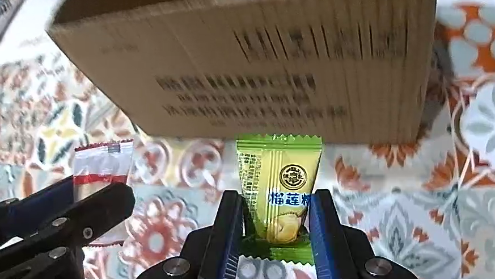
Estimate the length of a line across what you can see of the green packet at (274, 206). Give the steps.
True size ≈ 4.4 cm
Opposite edges: (270, 258), (280, 135)
Size in the image = √((280 - 270)² + (258 - 135)²) = 123 px
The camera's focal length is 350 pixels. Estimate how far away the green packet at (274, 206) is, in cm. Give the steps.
Depth = focal length × true size / size in the image = 350 × 4.4 / 123 = 12.5 cm
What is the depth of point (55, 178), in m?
0.320
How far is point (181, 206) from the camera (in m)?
0.267
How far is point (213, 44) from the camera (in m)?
0.174
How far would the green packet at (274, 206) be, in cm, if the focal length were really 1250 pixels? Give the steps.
Depth = focal length × true size / size in the image = 1250 × 4.4 / 123 = 44.7 cm
